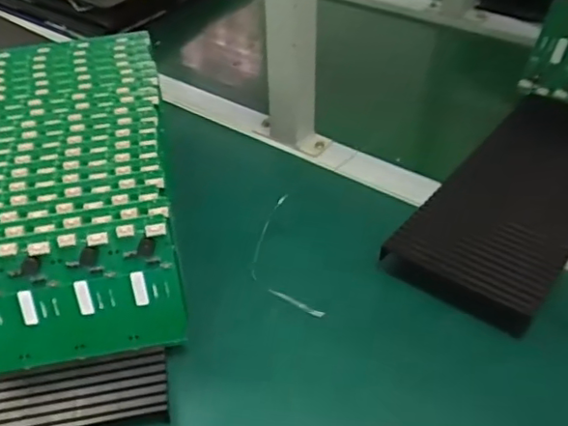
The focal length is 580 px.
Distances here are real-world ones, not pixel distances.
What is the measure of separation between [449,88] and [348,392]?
28.40 inches

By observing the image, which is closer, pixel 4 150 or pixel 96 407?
pixel 96 407

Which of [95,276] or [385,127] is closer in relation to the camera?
[95,276]

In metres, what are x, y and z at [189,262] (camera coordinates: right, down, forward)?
(-0.096, 0.050, 0.586)

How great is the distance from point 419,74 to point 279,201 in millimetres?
563

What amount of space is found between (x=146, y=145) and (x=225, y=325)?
18.2 centimetres

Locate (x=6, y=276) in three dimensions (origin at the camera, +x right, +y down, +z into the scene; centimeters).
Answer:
(-22.2, 5.1, 45.3)

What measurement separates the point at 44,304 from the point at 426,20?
850 millimetres

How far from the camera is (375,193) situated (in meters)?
0.642

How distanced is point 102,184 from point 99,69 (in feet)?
0.666

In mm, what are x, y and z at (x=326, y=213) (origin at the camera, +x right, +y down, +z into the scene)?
(46, 0, 627)

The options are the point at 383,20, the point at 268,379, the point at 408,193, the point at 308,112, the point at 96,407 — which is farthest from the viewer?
the point at 383,20

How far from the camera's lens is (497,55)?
3.150ft

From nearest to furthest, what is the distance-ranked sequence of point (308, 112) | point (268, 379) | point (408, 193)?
point (268, 379) → point (408, 193) → point (308, 112)

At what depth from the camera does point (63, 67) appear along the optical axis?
2.130ft

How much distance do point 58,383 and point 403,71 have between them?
0.871 m

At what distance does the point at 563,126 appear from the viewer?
2.636 feet

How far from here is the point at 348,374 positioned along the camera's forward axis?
483 millimetres

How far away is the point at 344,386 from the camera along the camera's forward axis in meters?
0.475

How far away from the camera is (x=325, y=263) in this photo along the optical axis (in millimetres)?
567

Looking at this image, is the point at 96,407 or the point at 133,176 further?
the point at 133,176

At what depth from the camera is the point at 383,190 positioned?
0.643m

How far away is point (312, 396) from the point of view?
0.479 meters
